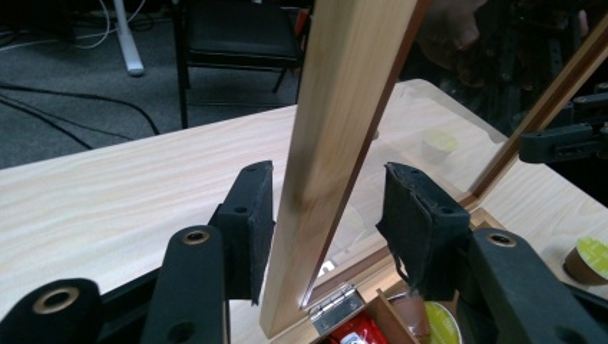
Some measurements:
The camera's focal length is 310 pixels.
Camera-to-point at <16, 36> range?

147.7cm or so.

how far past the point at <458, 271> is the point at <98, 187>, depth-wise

About 23.7cm further away.

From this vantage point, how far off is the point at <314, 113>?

I'd estimate 7.4cm.

